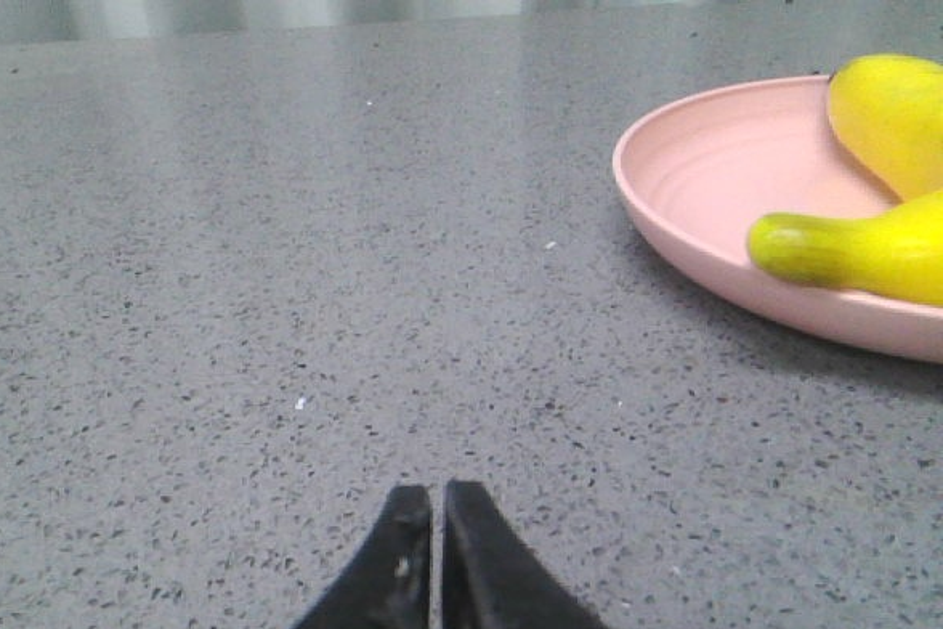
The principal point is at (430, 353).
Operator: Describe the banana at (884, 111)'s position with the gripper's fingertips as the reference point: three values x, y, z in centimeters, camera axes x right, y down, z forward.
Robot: (16.2, -11.9, 16.8)
